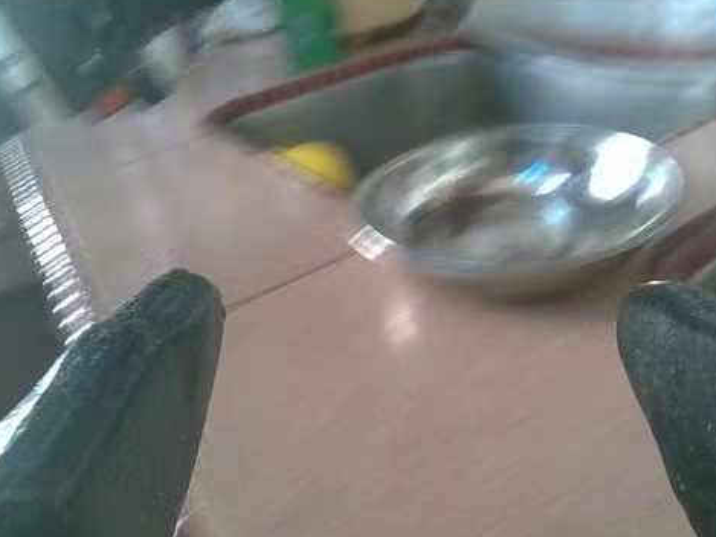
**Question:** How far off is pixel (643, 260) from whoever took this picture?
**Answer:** 10.0 inches

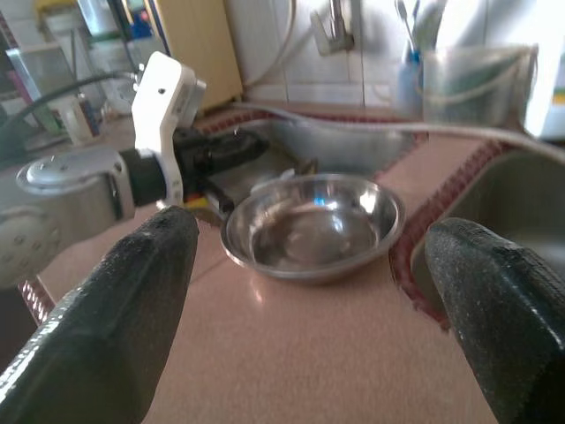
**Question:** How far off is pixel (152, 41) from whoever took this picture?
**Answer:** 24.1 inches

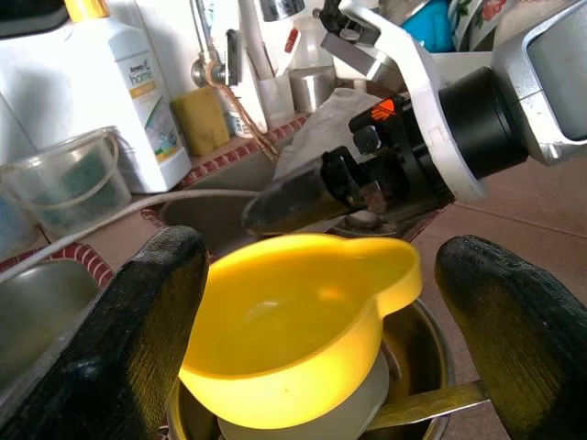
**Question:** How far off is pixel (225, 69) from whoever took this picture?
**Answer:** 20.8 inches

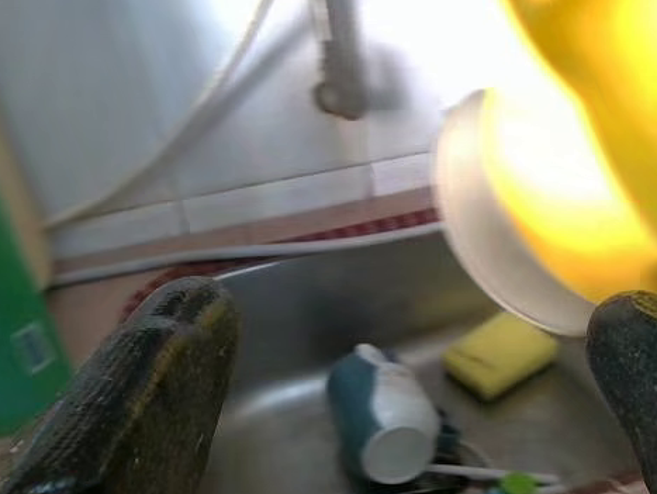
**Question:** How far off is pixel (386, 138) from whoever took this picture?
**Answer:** 22.9 inches

